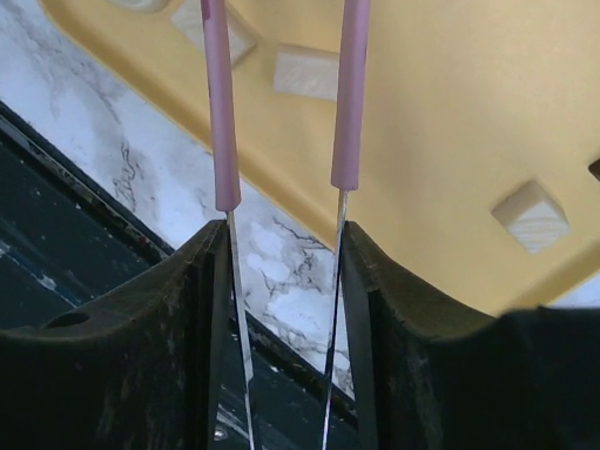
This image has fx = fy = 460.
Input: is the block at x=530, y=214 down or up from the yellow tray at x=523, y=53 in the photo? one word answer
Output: down
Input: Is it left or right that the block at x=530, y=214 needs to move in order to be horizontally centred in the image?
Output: left
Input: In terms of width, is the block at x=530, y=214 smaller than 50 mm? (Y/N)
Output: Y
